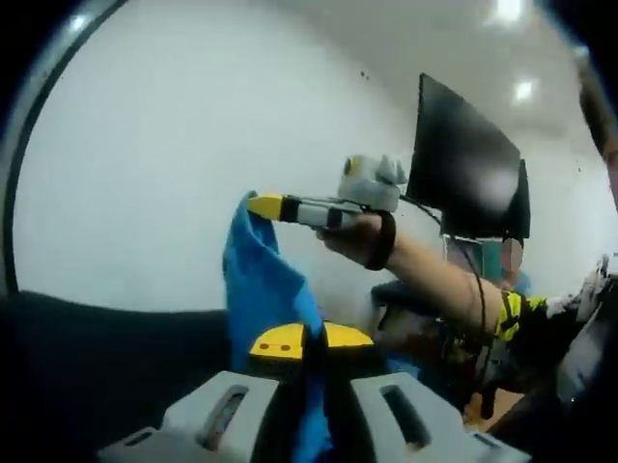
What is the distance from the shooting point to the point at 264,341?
3.34 inches

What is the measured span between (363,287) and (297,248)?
0.510m

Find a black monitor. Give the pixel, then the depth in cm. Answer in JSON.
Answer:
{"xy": [463, 174], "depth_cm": 43.5}

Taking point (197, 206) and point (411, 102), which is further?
point (411, 102)

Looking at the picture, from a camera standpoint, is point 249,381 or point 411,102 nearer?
point 249,381

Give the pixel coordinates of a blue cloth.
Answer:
[261, 289]

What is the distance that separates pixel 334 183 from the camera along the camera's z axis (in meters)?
0.914

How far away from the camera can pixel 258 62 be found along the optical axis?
2.021 feet

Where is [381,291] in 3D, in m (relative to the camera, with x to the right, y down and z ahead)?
(0.434, 0.376, 1.213)

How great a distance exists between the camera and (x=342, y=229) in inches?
8.62

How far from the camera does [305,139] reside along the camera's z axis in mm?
801

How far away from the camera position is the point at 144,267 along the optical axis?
1.494ft

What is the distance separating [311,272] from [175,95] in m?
0.885

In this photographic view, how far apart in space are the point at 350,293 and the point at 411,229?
0.666m

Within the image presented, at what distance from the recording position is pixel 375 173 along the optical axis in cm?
22.9

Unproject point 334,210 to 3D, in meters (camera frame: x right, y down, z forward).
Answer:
(0.021, -0.022, 0.207)

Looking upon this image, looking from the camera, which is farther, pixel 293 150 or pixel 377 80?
pixel 377 80

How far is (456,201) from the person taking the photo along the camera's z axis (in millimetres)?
453
